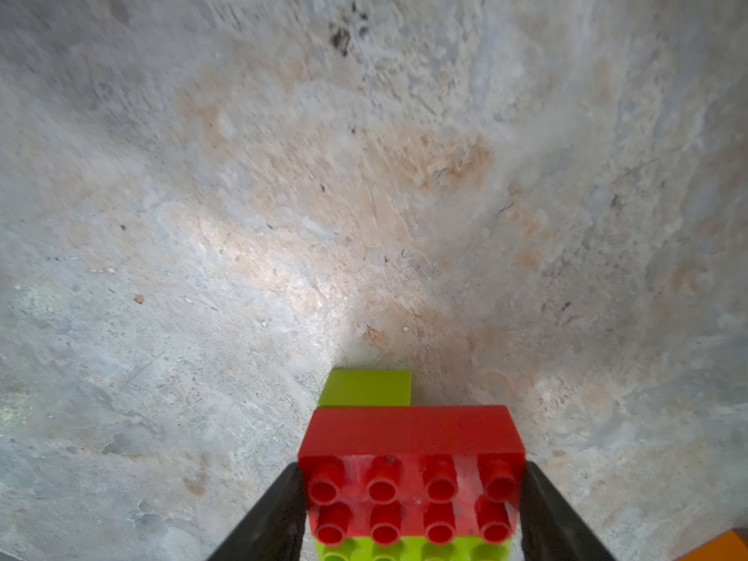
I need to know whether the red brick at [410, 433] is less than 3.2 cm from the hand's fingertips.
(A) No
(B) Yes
B
